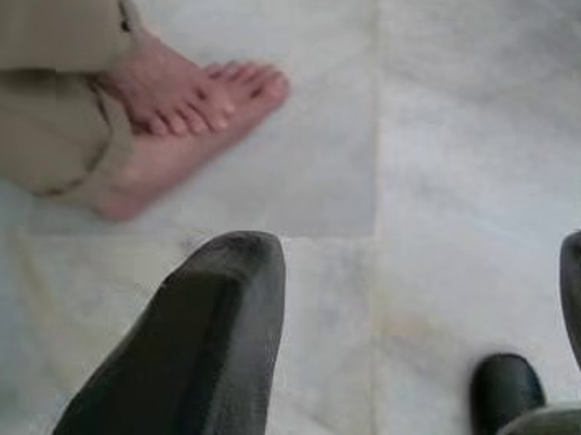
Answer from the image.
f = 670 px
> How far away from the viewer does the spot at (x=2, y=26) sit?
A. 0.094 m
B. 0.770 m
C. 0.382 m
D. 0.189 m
C.
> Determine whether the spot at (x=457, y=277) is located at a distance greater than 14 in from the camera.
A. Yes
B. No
A.
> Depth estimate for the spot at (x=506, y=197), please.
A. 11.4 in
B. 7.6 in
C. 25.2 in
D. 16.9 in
C.
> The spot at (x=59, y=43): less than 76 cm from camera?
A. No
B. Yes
B.
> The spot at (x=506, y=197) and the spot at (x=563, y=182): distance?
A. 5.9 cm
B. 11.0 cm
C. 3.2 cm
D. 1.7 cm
A.
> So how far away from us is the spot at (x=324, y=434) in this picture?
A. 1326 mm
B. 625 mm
B.
